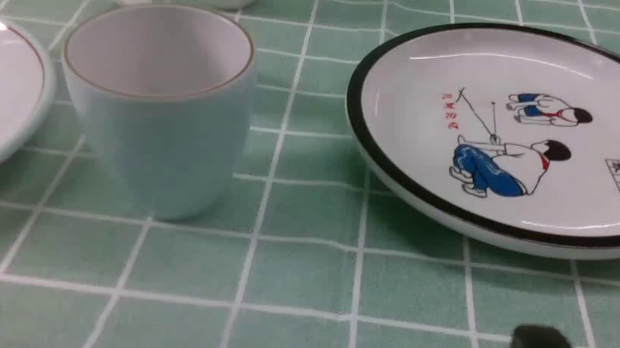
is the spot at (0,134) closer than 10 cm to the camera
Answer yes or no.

no

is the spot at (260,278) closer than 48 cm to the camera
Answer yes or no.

yes

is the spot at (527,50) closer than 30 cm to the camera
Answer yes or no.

no

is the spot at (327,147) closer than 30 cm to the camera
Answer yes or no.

no

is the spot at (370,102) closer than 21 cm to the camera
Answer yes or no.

no

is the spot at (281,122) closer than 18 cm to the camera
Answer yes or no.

no

